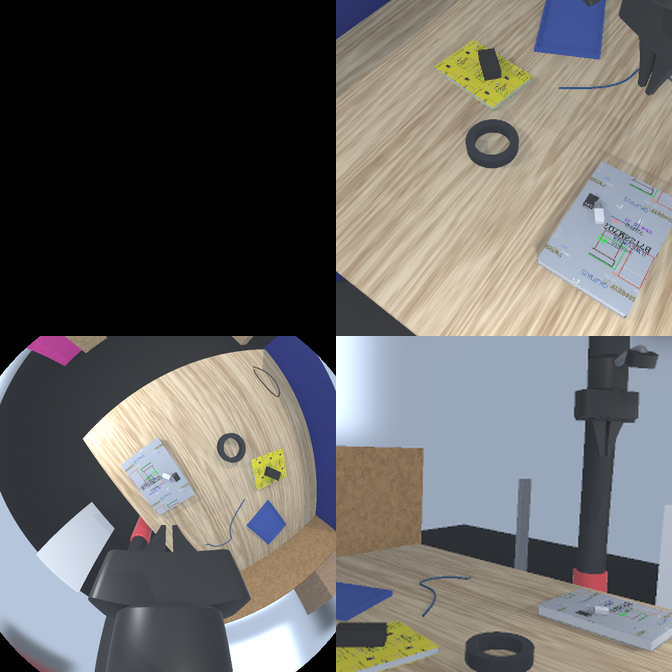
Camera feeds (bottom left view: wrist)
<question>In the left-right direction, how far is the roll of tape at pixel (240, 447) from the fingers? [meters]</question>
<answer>For the roll of tape at pixel (240, 447): 0.266 meters to the right.</answer>
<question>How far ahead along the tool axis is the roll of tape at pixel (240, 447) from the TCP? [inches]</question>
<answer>The roll of tape at pixel (240, 447): 12.1 inches.</answer>
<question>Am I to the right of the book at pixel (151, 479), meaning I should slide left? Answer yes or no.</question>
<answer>Yes.</answer>
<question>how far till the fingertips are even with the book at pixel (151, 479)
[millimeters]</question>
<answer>About 305 millimeters.</answer>
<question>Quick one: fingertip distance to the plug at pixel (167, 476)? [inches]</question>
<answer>The fingertips are 11.5 inches from the plug at pixel (167, 476).</answer>
